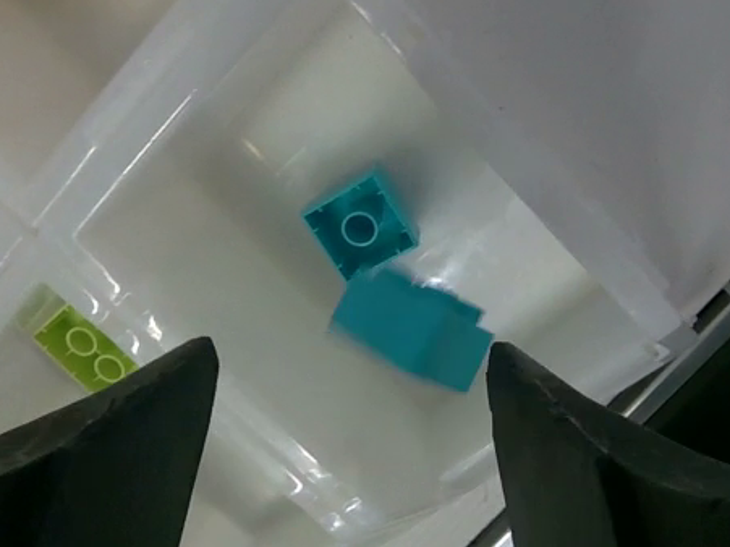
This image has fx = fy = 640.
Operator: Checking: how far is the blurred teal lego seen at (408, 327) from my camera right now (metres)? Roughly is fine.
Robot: 0.20 metres
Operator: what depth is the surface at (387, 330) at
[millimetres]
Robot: 204 millimetres
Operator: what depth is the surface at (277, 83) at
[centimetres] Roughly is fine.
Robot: 23 centimetres
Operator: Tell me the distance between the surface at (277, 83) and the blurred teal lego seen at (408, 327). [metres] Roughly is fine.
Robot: 0.10 metres
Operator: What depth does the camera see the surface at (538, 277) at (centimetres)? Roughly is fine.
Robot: 25 centimetres
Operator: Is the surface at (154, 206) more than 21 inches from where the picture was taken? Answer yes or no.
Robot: no
